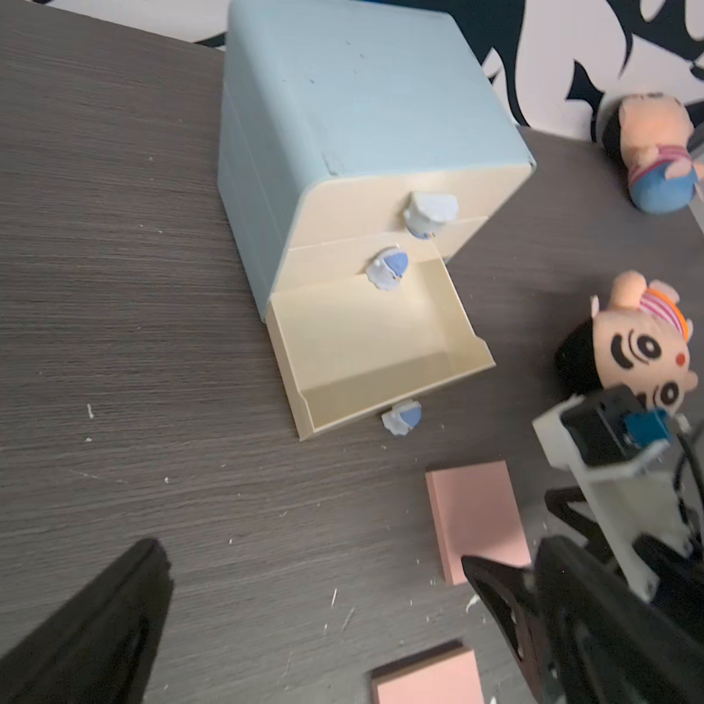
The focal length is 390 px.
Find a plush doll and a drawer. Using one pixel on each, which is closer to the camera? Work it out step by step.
Plush doll: at (657, 128), depth ≈ 56.1 cm
Drawer: at (368, 345), depth ≈ 34.3 cm
Comparison: 34.3 < 56.1
Closer to the camera: drawer
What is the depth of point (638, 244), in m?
0.58
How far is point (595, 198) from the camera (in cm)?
59.0
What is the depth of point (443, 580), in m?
0.30
